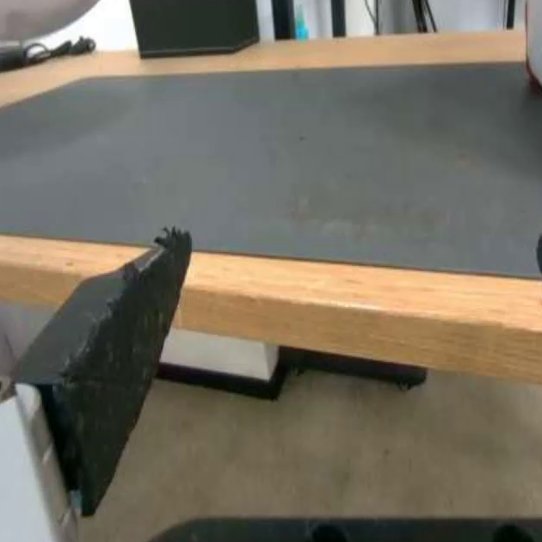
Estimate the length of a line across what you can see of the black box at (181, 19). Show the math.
Physical span ≈ 22.5 cm
Endpoints: (134, 25), (255, 11)
Span in the image = sqrt((255 - 134)^2 + (25 - 11)^2) = 122 px
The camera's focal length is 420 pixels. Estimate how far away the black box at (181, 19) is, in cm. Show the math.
Distance from the camera = focal length * physical span / span in the image = 420 * 22.5 / 122 = 77.5 cm
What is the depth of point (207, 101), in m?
0.518
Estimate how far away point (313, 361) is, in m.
1.327
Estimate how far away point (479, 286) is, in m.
0.210
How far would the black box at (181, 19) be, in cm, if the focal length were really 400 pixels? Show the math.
Distance from the camera = focal length * physical span / span in the image = 400 * 22.5 / 122 = 73.8 cm
